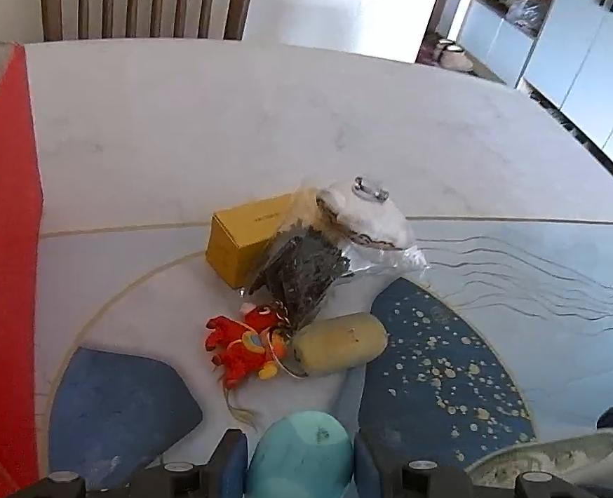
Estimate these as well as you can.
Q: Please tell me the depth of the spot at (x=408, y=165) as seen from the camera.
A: roughly 42.7 cm
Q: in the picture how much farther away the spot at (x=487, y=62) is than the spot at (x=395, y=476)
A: roughly 271.3 cm
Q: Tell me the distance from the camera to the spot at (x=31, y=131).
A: roughly 26.1 cm
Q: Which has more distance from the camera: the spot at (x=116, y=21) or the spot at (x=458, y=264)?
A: the spot at (x=116, y=21)
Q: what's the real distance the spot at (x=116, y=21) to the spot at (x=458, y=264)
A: roughly 100.7 cm
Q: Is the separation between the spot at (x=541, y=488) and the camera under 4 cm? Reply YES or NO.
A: NO
